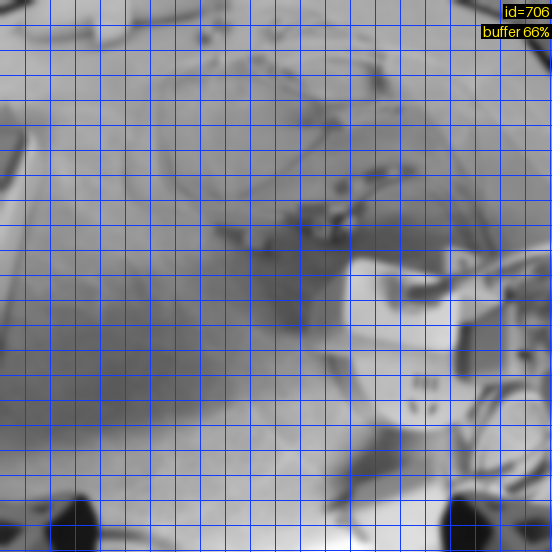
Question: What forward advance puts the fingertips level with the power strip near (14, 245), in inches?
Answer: Roughly 5.8 in.

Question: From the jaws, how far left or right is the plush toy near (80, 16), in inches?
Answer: From here, 4.9 in left.

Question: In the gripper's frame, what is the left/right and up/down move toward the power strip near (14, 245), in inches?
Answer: The move is 5.3 in left and 1.0 in up.

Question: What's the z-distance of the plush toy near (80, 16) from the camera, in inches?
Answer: Somewhere near 8.9 in.

